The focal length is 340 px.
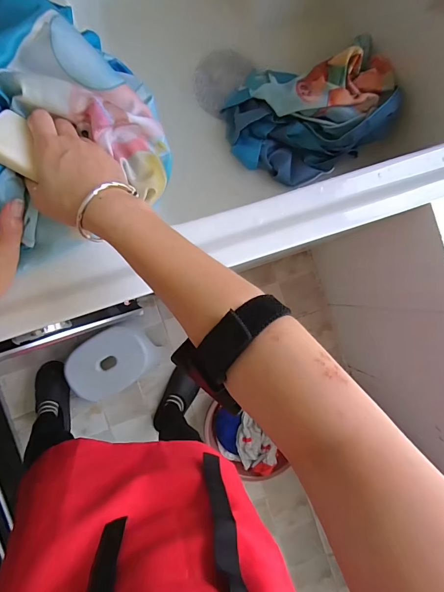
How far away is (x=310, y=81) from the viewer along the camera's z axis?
47.5 cm

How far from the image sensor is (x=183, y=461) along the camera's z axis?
0.647 metres

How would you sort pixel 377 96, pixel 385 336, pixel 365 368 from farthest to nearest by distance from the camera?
1. pixel 365 368
2. pixel 385 336
3. pixel 377 96

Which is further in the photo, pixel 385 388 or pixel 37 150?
pixel 385 388

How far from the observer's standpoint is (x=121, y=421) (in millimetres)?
1346

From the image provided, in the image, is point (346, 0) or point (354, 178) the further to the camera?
point (346, 0)

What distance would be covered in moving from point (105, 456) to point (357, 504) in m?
0.626

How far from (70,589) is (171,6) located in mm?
831

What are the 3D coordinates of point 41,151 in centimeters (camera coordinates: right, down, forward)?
(-14.8, -11.8, 28.1)

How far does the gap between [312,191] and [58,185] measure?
257mm

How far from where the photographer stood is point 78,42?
30.4cm

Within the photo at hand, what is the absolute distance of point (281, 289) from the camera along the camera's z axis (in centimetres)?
140.2

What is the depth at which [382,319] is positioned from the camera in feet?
3.963

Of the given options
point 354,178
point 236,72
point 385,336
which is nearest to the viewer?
point 354,178

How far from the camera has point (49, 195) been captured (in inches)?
10.68

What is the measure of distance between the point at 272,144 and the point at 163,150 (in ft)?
0.769

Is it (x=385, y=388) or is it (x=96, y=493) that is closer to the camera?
(x=96, y=493)

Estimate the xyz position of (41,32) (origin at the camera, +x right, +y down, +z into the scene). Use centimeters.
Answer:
(-15.1, -22.0, 28.7)

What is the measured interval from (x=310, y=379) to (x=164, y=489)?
0.489 m

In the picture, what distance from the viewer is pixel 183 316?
0.231 metres

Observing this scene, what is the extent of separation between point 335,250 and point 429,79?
76.3cm

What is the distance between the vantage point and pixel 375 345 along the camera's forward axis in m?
1.273

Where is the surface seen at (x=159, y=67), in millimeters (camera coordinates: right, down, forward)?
(-104, -378, 569)
